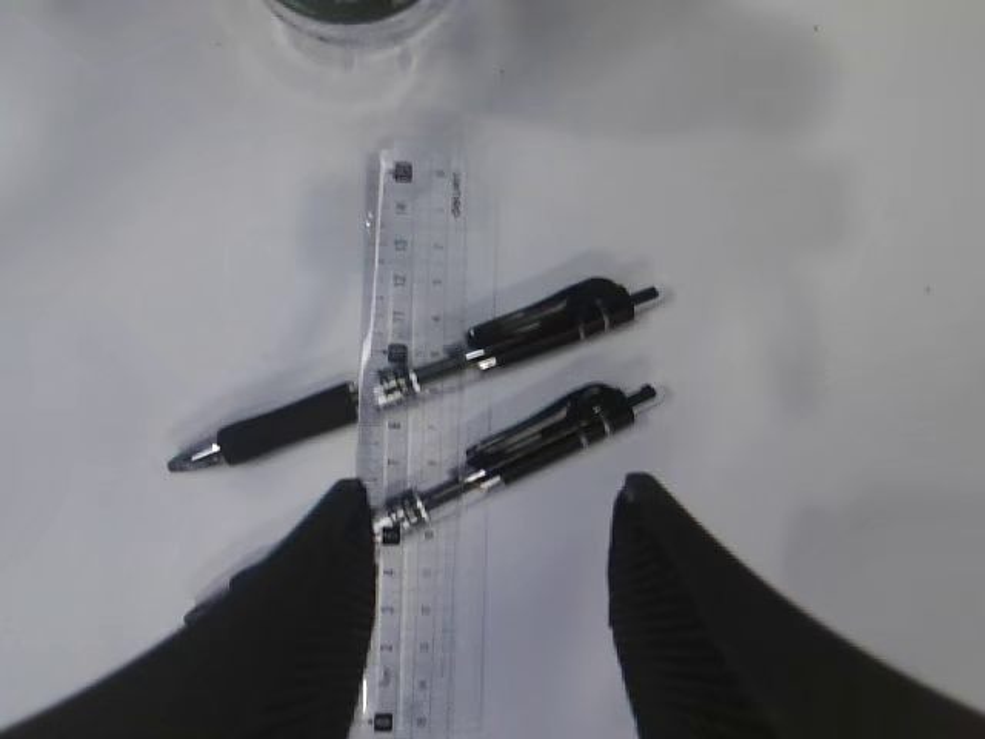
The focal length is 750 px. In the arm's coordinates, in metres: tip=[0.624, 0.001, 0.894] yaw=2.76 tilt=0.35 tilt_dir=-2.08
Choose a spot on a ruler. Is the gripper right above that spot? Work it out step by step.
Ruler: pixel (428, 273)
Going straight down, the gripper lands at: (466, 397)
Offset right in the picture ≈ -0.011 m
Offset up in the picture ≈ 0.038 m
Picture right, in the arm's axes = (cos(yaw), sin(yaw)) = (cos(2.76), sin(2.76)) = (-0.928, 0.372)
Picture up, in the arm's axes = (-sin(yaw), cos(yaw)) = (-0.372, -0.928)
Move = offset right × picture right + offset up × picture up = -0.011 × (-0.928, 0.372) + 0.038 × (-0.372, -0.928) = (-0.004, -0.039) m
New position = tip + move = (0.624, 0.001) + (-0.004, -0.039) = (0.620, -0.038) m
Length of the move = √((-0.004)² + (-0.039)²) = 0.039 m
Lined up (within 0.02 m)? 0.039 ≥ 0.02, so no
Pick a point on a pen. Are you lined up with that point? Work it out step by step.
Pen: pixel (593, 307)
Going straight down, the gripper lands at: (466, 397)
Offset right in the picture ≈ 0.037 m
Offset up in the picture ≈ 0.027 m
Picture right, in the arm's axes = (cos(yaw), sin(yaw)) = (cos(2.76), sin(2.76)) = (-0.928, 0.372)
Picture up, in the arm's axes = (-sin(yaw), cos(yaw)) = (-0.372, -0.928)
Move = offset right × picture right + offset up × picture up = 0.037 × (-0.928, 0.372) + 0.027 × (-0.372, -0.928) = (-0.044, -0.011) m
New position = tip + move = (0.624, 0.001) + (-0.044, -0.011) = (0.580, -0.010) m
Length of the move = √((-0.044)² + (-0.011)²) = 0.045 m
Lined up (within 0.02 m)? 0.045 ≥ 0.02, so no
